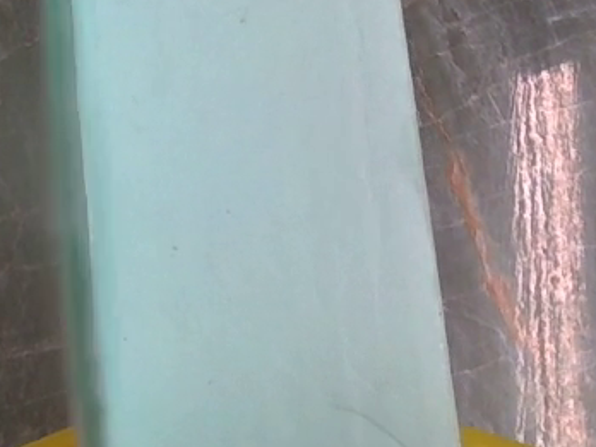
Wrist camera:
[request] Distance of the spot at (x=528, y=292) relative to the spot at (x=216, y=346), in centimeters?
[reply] 14.0 cm.
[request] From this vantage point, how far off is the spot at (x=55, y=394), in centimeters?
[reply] 16.7 cm.
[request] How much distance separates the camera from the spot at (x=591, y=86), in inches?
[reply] 7.7 in.
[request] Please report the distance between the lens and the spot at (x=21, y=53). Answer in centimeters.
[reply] 17.8 cm.
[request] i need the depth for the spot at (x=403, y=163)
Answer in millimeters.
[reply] 72 mm.
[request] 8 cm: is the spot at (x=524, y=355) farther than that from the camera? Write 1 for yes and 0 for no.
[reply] 1
